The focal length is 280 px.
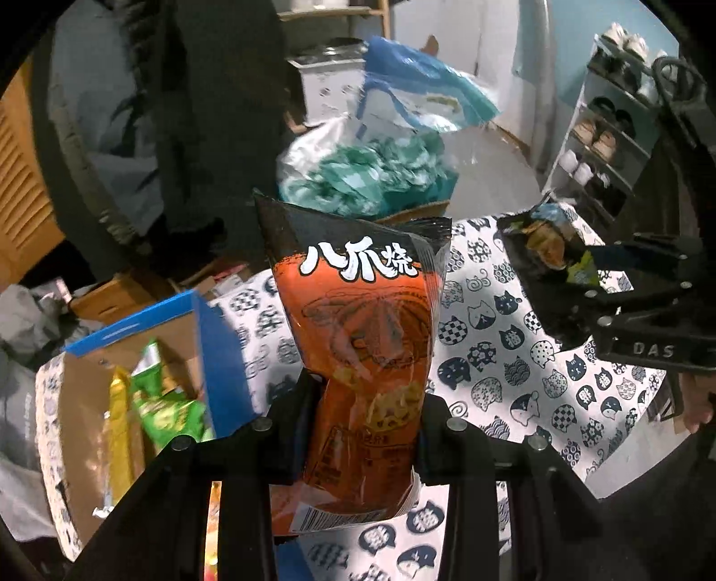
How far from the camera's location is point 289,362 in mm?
278

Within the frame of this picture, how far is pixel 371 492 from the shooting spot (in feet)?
0.253

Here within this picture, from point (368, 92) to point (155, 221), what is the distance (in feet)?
1.531

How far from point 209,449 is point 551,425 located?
1.128 feet

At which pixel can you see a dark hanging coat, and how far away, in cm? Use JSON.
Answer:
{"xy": [214, 110], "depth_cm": 27.5}

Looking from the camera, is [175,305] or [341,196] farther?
[341,196]

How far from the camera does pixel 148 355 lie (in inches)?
8.41

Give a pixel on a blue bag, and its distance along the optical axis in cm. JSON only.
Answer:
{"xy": [421, 92], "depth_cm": 34.5}

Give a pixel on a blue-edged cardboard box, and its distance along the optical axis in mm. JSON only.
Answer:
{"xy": [146, 321], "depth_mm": 211}

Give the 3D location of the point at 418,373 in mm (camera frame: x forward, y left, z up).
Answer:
(84, -19, -26)

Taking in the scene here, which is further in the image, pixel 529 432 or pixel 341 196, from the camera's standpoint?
pixel 341 196

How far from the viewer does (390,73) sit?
31.9 cm

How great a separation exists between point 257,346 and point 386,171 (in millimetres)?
337

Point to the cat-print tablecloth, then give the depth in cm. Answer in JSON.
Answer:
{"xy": [494, 356], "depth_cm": 30.1}

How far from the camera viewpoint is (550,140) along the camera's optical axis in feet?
3.354

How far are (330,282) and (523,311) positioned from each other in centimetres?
34.6

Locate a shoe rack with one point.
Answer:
(607,132)

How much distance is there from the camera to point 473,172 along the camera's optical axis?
1133 mm

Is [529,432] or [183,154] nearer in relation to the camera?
[529,432]

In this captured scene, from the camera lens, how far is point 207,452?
6.6 cm

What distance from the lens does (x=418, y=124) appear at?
1.211 feet

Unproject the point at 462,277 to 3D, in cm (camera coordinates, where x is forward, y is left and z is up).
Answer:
(35.8, -14.2, 1.9)
